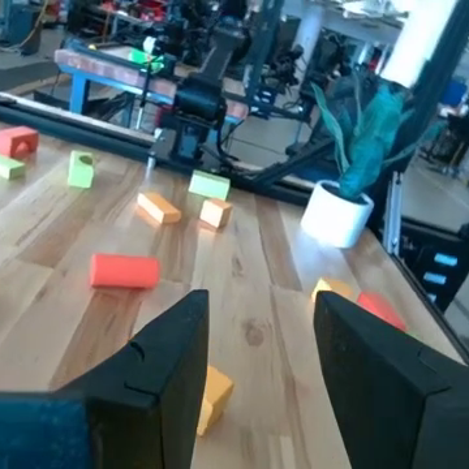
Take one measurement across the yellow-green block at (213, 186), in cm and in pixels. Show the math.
True span ~ 6.3 cm
Opposite edges: (190, 179), (228, 191)
Span in the image = sqrt((228 - 190)**2 + (191 - 179)**2) = 40 px
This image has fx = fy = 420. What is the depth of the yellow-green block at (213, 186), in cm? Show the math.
Depth = focal length * true span / span in the image = 420 * 6.3 / 40 = 66.2 cm
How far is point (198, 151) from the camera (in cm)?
75.2
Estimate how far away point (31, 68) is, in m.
4.923
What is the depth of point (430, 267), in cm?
83.5
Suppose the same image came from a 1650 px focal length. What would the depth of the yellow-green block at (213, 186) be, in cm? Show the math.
Depth = focal length * true span / span in the image = 1650 * 6.3 / 40 = 259.9 cm
